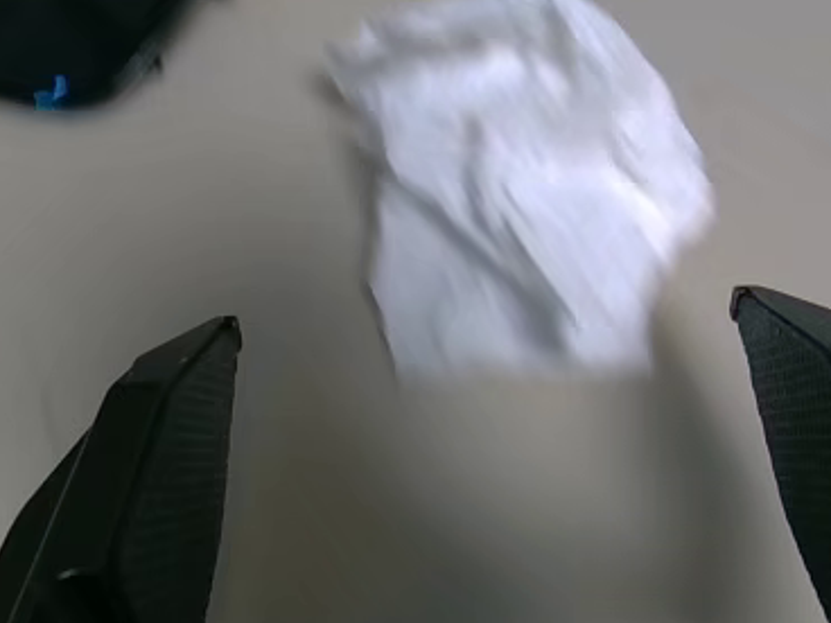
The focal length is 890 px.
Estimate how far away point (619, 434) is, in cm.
13.5
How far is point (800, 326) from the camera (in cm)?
10.7
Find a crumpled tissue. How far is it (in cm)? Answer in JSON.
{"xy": [531, 177], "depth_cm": 15.0}
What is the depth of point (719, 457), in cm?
13.4
